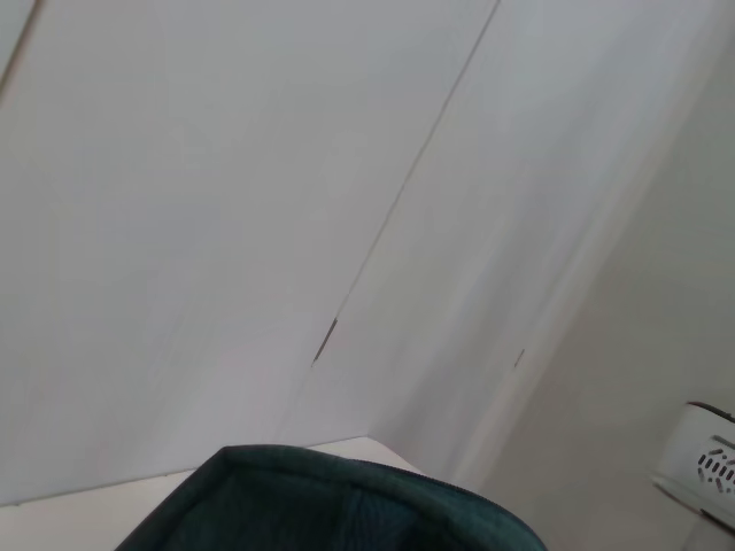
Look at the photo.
the spot at pixel x=245, y=217 distance from viewpoint (cm): 44
the spot at pixel x=481, y=449 distance from viewpoint (cm): 129
camera depth of the spot at pixel x=627, y=173 (cm): 118
the spot at pixel x=107, y=255 camera distance (cm): 36
the spot at pixel x=267, y=342 camera distance (cm): 52
depth at the spot at pixel x=120, y=17 (cm): 31
distance camera to the spot at pixel x=252, y=287 (cm): 48
